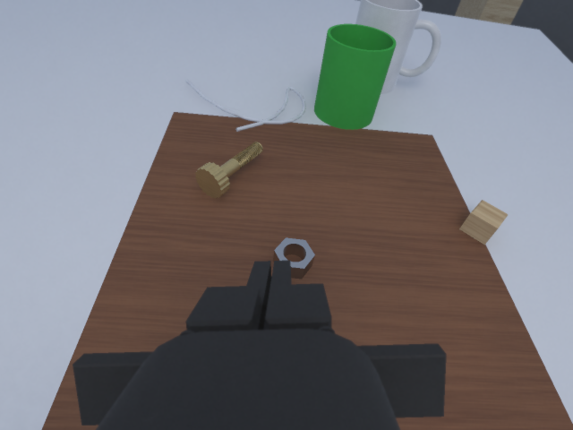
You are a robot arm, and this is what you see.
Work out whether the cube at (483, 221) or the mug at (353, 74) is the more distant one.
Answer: mug
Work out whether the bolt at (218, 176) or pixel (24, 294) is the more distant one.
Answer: bolt at (218, 176)
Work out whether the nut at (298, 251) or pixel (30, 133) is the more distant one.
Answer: pixel (30, 133)
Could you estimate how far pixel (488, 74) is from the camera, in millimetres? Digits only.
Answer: 542
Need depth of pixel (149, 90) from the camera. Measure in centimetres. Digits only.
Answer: 41.1
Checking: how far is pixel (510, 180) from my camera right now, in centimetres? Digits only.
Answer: 36.3
